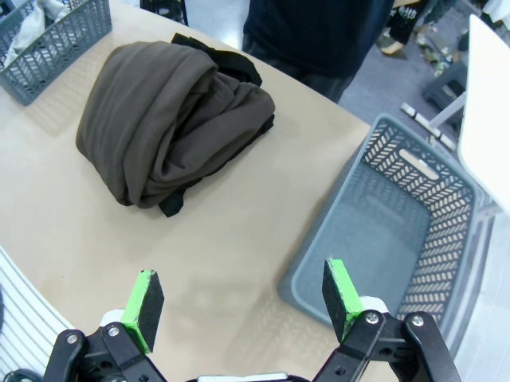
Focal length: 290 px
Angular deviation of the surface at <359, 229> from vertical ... 89°
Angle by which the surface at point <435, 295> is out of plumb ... 1°
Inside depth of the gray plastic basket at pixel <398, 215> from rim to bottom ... 123 millimeters
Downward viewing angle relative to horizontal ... 68°
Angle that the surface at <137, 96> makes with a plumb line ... 64°
